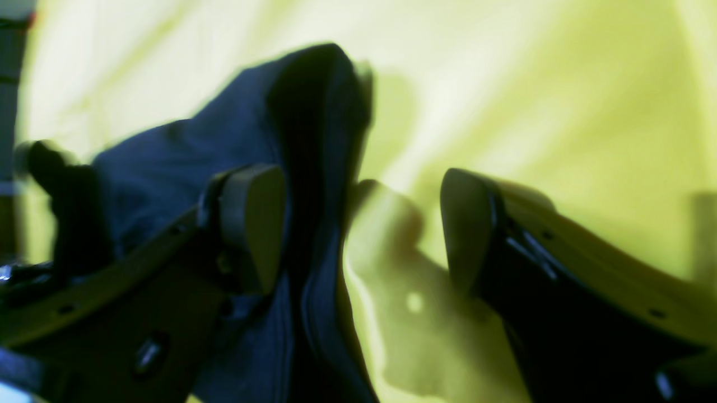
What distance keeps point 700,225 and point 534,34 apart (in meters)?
0.067

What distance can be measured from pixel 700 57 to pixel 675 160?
25 mm

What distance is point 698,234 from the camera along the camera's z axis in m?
0.075

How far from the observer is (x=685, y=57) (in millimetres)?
75

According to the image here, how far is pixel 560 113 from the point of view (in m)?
0.089

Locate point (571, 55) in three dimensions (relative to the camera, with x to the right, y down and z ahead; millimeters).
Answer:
(61, -42, 87)

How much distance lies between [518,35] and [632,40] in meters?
0.028

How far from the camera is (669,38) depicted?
0.076 meters

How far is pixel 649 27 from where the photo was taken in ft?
0.255

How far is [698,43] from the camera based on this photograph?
0.073 m

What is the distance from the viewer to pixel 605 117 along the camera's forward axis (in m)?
0.084

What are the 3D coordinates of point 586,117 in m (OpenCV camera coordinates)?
(0.064, -0.024, 0.086)

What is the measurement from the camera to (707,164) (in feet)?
0.241

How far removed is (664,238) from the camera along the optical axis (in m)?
0.079

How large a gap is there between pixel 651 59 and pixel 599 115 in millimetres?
17

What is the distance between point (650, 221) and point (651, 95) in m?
0.033

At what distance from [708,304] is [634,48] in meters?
0.068

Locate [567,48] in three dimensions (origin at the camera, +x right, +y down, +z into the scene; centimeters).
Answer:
(6.0, -4.4, 8.7)
